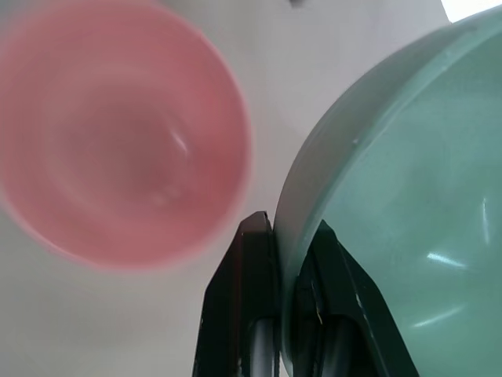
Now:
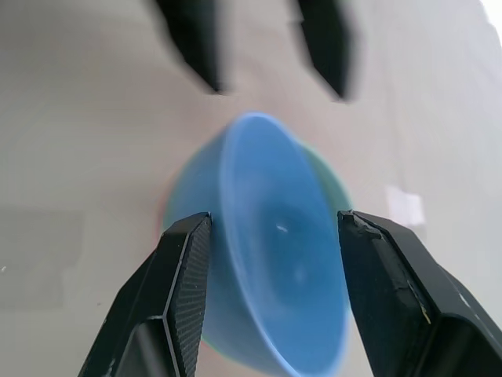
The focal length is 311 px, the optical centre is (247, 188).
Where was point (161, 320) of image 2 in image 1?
on the gripper
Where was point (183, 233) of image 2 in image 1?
on the gripper
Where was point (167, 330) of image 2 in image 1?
on the gripper
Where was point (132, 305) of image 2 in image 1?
on the gripper
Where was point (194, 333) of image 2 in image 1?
on the gripper
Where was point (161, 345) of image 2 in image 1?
on the gripper
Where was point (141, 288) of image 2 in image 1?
on the gripper
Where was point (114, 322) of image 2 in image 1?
on the gripper
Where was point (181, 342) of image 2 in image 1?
on the gripper
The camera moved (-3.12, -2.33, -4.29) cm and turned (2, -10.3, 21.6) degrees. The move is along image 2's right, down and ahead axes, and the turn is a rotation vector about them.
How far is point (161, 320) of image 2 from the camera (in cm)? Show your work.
Match in image 1: it moves with the camera, so can't triangulate
Estimated depth ≈ 5.7 cm
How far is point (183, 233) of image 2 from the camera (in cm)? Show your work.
Match in image 1: it moves with the camera, so can't triangulate
Estimated depth ≈ 7.7 cm
